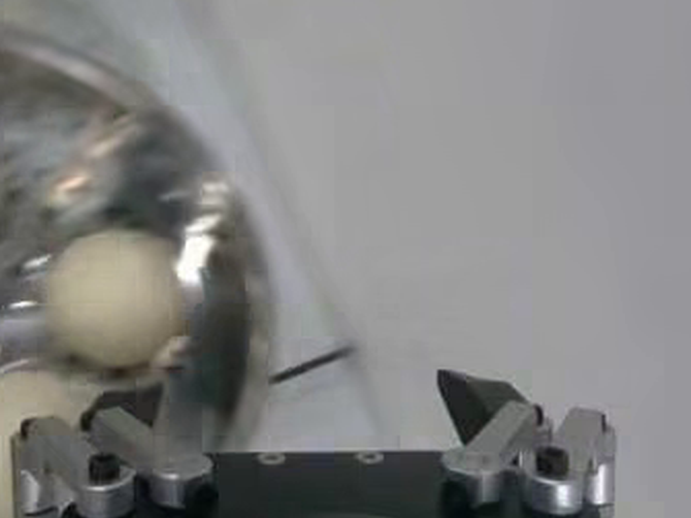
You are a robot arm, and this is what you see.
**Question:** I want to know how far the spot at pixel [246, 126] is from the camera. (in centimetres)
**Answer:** 72.2

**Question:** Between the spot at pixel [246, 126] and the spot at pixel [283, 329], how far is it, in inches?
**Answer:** 9.5

